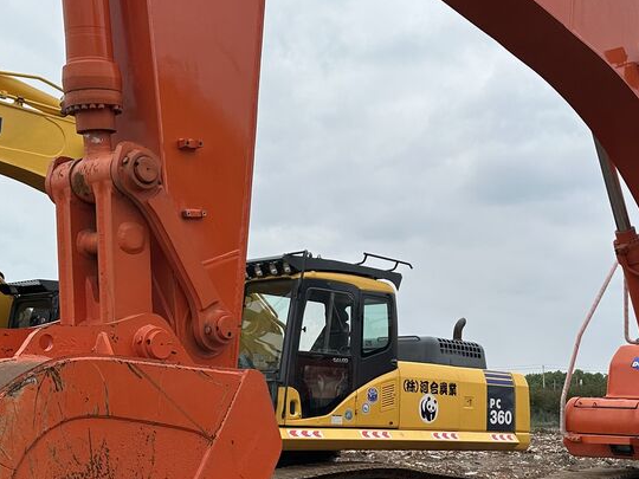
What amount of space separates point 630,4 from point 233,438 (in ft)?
13.5

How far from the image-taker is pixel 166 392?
3.31 metres

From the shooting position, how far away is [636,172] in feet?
22.3

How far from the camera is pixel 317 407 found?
9.50 m

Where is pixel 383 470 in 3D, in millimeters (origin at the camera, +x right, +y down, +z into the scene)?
(574, 2048, 9998)

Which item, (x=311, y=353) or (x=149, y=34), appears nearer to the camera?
(x=149, y=34)

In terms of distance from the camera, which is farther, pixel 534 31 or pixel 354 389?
pixel 354 389

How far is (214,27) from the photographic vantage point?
403 centimetres

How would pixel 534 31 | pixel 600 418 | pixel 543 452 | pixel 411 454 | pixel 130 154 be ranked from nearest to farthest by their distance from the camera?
pixel 130 154
pixel 534 31
pixel 600 418
pixel 411 454
pixel 543 452

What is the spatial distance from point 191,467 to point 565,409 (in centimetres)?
529

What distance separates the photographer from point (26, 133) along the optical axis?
10374 millimetres

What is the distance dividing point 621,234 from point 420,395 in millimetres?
3350

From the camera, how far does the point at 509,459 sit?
70.7 ft

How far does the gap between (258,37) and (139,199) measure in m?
0.87

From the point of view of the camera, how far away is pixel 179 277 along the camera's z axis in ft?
12.4

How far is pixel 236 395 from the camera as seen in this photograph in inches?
138

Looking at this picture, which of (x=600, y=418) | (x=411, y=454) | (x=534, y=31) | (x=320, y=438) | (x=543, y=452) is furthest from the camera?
(x=543, y=452)

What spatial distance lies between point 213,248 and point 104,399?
0.91 m

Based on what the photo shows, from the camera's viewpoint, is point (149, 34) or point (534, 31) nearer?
point (149, 34)

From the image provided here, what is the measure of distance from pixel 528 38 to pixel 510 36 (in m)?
0.10

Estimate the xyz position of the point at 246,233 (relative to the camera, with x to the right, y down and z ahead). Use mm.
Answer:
(-258, -20, 4042)

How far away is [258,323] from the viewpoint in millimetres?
9736

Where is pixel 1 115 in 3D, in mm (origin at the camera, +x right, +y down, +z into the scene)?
(-2832, -1107, 10226)
